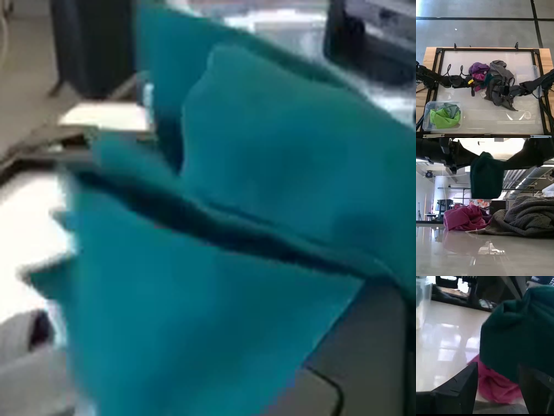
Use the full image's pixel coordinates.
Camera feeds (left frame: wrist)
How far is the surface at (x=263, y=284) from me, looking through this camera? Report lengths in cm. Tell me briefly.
The surface at (x=263, y=284) lies at roughly 10.7 centimetres from the camera.
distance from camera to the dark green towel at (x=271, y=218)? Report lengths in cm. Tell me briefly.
From the lens, the dark green towel at (x=271, y=218) is about 10.7 centimetres away.
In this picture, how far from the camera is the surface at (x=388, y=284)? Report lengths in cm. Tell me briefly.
From the viewpoint of this photo, the surface at (x=388, y=284) is 9.8 centimetres away.
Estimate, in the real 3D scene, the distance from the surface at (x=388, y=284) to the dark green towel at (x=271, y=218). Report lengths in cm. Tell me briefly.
Between the surface at (x=388, y=284) and the dark green towel at (x=271, y=218), the distance is 2.0 centimetres.
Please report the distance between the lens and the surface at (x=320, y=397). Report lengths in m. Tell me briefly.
The estimated depth of the surface at (x=320, y=397) from the camera is 0.067 metres.
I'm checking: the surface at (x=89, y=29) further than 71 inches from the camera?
yep
